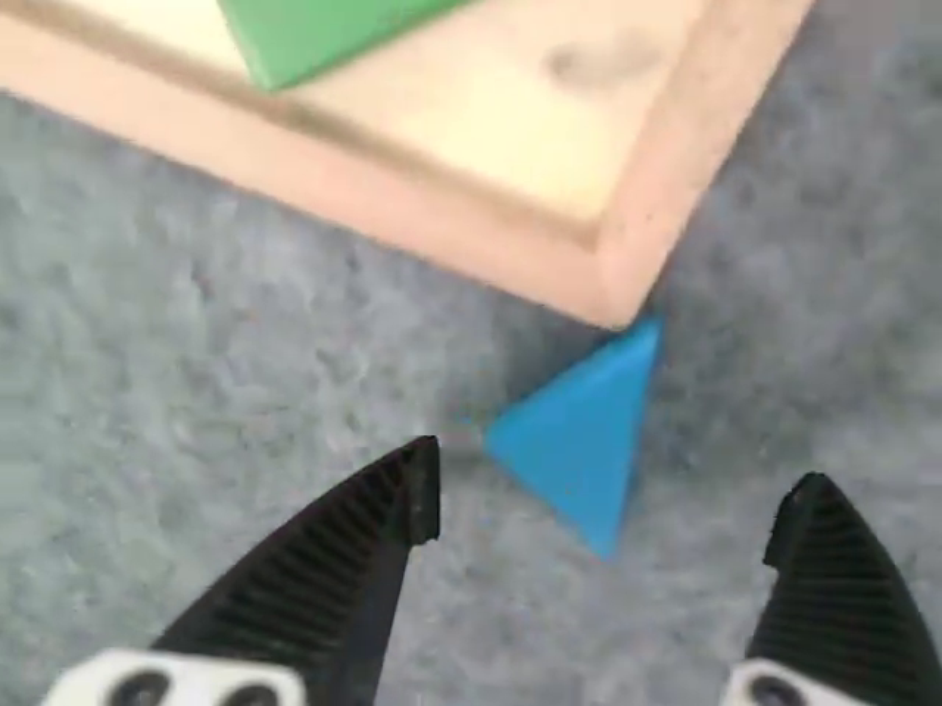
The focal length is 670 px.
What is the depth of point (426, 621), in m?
0.152
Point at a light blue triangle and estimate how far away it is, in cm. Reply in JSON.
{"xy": [582, 443], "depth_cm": 11.9}
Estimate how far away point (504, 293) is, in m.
0.116
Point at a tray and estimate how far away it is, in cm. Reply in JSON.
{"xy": [443, 237], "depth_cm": 10.6}
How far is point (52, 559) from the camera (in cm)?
14.7
